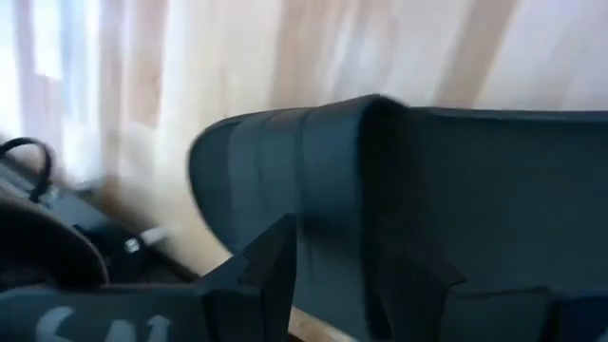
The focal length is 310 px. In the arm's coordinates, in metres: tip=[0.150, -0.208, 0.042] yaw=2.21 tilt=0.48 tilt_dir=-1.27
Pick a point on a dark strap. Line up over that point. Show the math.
Dark strap: at (381, 190)
Spot straight below the gripper: (335, 227)
Error right in the image ≈ 0.005 m
Error up in the image ≈ 0.003 m
Image right, in the arm's axes = (cos(yaw), sin(yaw)) = (cos(2.21), sin(2.21)) = (-0.597, 0.803)
Image up, in the arm's axes = (-sin(yaw), cos(yaw)) = (-0.803, -0.597)
Move = error right × image right + error up × image up = 0.005 × (-0.597, 0.803) + 0.003 × (-0.803, -0.597) = (-0.005, 0.002) m
New position = tip + move = (0.150, -0.208) + (-0.005, 0.002) = (0.145, -0.206) m
Distance to move = √((-0.005)² + 0.002²) = 0.005 m
Lined up before moving (within 0.02 m)? 0.005 < 0.02, so yes
